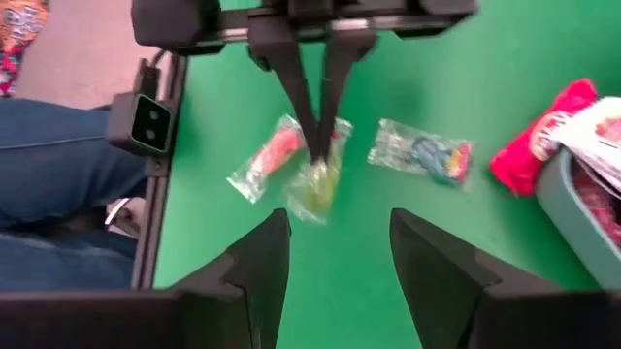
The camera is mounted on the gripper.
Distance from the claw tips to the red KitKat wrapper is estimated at 0.17 m.
